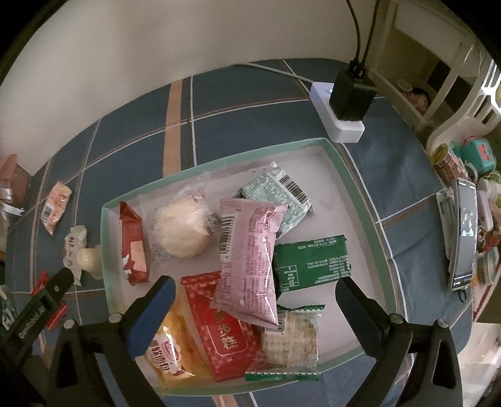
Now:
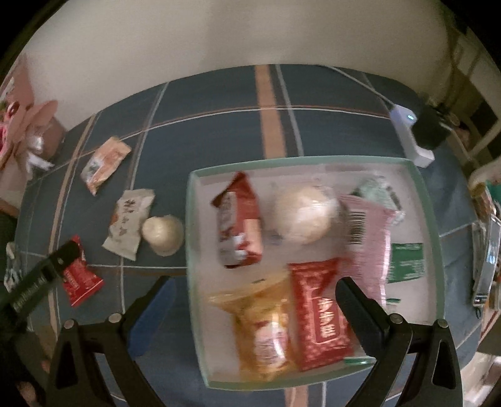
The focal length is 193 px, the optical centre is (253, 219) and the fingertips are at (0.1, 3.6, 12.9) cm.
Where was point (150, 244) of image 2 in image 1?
[85, 271]
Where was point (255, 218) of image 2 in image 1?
[139, 240]
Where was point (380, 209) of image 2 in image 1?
[253, 209]
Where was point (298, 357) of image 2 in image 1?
[209, 367]
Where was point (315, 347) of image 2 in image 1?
[221, 358]
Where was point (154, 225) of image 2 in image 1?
[82, 255]
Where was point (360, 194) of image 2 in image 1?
[243, 195]
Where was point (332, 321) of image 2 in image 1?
[230, 333]
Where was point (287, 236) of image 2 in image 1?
[168, 252]
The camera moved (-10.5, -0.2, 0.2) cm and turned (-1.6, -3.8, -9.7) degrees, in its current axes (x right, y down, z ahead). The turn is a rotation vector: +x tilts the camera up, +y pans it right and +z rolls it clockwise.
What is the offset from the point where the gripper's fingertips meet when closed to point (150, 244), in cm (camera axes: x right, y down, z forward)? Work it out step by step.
In image 1: (85, 271)
Lens distortion: too large to triangulate
Estimated depth: about 20.8 cm
Right of the camera: about -12.5 cm
Down from the camera: about 3.0 cm
From the fingertips = (right, down, depth) - fingertips = (-12.5, 3.0, 20.8) - (0.1, 3.6, 12.9) = (-12.6, -0.6, 7.9) cm
Between the fingers? no
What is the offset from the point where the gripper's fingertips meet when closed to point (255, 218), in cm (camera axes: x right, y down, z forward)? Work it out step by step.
In image 1: (139, 240)
Lens distortion: too large to triangulate
Estimated depth: about 17.0 cm
Right of the camera = (x - centre x) * depth / focal length = (255 - 253) * 17.0 / 193 = 0.2 cm
Down from the camera = (y - centre y) * depth / focal length = (218 - 219) * 17.0 / 193 = -0.1 cm
From the fingertips = (right, down, depth) - fingertips = (0.2, -0.1, 17.0) - (0.1, 3.6, 12.9) = (0.1, -3.7, 4.1) cm
Between the fingers? no
